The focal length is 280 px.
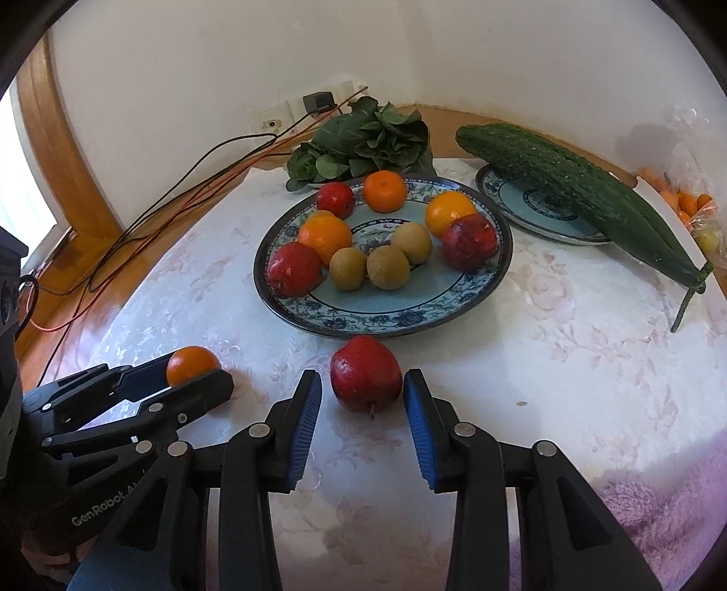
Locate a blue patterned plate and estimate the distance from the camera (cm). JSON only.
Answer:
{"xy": [386, 314], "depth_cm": 15.1}

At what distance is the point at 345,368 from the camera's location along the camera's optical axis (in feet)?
0.355

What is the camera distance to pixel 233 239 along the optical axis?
0.251 metres

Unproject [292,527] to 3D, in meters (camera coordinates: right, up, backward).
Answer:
(-0.032, -0.097, -0.091)

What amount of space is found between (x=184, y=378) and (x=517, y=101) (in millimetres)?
622

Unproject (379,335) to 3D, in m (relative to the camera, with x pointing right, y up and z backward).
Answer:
(0.007, -0.014, -0.130)

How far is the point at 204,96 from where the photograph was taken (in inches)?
13.75

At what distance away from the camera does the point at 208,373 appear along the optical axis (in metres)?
0.122

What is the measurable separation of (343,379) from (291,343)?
0.060 meters

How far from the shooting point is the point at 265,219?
0.262m

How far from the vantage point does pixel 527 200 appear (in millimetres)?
207

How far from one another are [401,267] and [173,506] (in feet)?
0.477

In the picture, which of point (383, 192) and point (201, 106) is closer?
point (383, 192)

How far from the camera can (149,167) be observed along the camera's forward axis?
14.51 inches

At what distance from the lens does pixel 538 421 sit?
102mm

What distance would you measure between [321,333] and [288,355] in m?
0.032

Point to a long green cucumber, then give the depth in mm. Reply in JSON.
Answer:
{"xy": [586, 191], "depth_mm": 138}

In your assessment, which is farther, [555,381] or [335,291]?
[335,291]

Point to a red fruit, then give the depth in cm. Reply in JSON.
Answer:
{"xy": [366, 373], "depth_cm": 10.5}

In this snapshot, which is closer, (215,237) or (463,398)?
(463,398)
